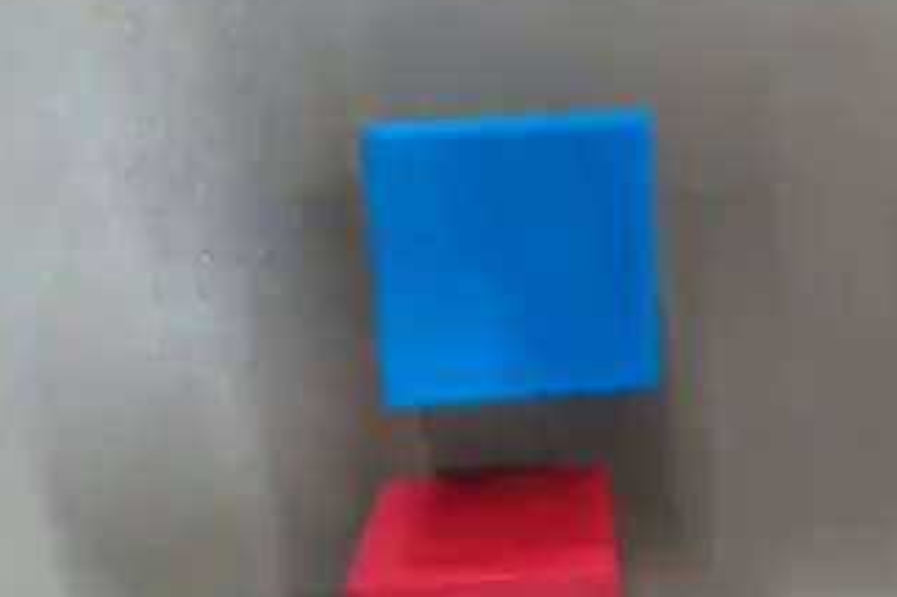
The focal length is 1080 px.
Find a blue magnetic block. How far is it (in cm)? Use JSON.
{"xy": [509, 226], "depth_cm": 12.7}
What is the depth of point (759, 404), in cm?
17.4
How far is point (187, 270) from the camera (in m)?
0.158
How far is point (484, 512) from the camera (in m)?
0.151
